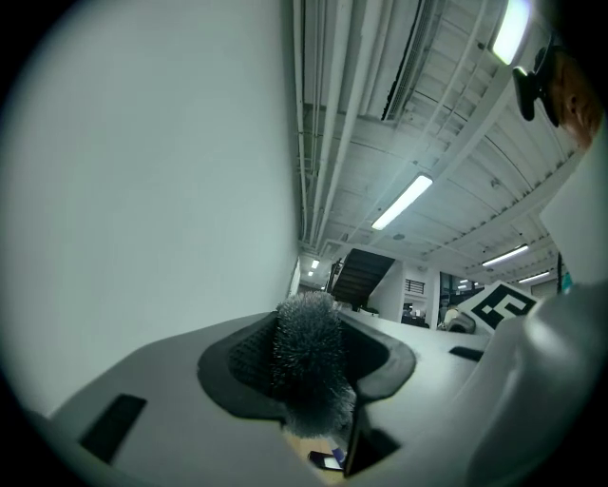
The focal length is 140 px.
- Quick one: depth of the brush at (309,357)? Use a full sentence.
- The camera is separated from the brush at (309,357) by 0.09 m.
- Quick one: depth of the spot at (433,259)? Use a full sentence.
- The camera is separated from the spot at (433,259) by 2.72 m.
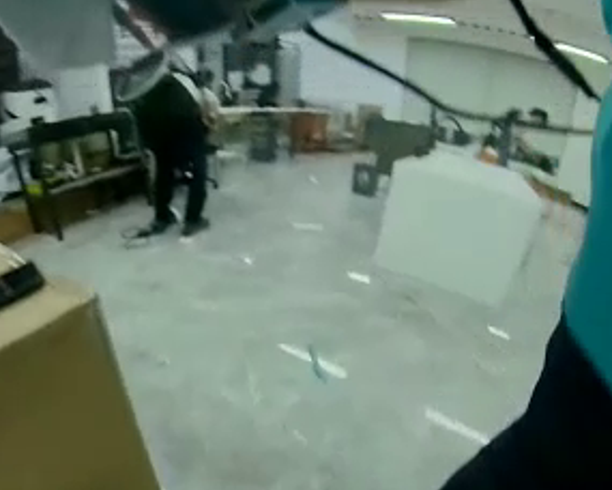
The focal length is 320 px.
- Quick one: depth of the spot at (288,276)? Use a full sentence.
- The camera is separated from the spot at (288,276) by 1.70 m.
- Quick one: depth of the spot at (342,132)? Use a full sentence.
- The camera is separated from the spot at (342,132) by 3.68 m.
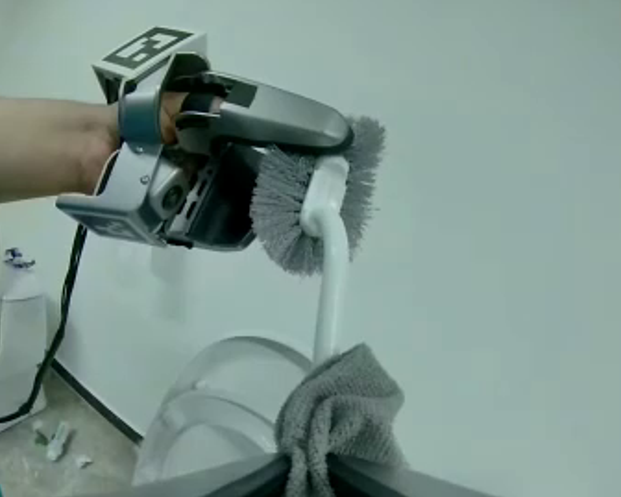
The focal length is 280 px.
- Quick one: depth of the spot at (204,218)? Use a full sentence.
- The camera is separated from the spot at (204,218) by 0.21 m.
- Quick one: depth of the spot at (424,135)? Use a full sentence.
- The camera is separated from the spot at (424,135) by 0.58 m.
